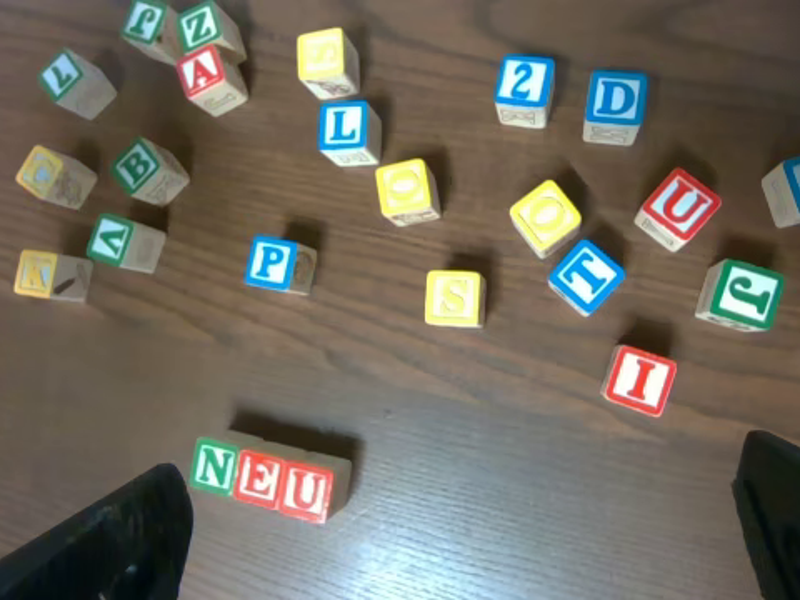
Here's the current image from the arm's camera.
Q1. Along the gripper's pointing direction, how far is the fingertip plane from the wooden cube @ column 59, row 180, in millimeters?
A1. ~296 mm

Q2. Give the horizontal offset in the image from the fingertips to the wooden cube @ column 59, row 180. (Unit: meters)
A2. 0.268 m to the left

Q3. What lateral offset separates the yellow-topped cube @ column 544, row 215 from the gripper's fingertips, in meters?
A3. 0.053 m to the right

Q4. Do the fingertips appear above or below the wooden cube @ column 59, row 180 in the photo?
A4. below

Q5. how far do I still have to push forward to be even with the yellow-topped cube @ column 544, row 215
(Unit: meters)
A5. ~0.217 m

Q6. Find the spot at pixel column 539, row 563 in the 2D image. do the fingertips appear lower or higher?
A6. higher

